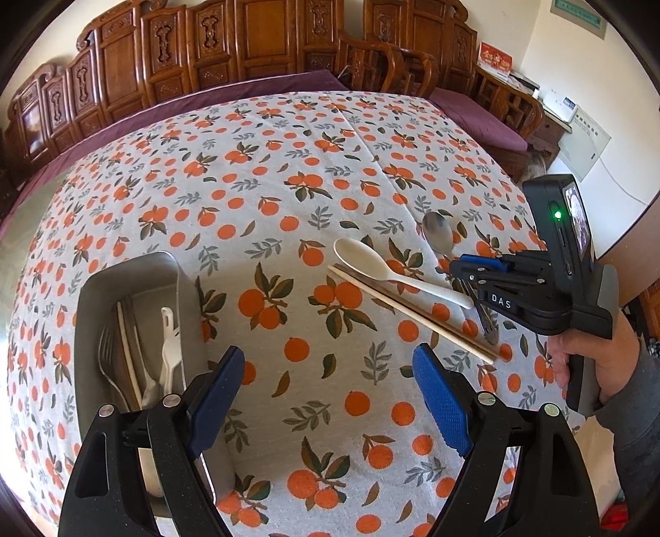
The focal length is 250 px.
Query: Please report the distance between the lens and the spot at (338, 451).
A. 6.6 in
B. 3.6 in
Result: A.
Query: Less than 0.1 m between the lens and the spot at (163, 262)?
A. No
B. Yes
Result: A.
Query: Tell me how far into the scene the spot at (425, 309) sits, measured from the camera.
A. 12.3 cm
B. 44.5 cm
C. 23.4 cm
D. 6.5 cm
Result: C.
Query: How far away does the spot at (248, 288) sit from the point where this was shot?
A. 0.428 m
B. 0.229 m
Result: B.
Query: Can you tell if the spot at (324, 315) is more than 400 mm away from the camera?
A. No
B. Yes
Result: A.
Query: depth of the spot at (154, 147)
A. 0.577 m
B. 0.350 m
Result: B.
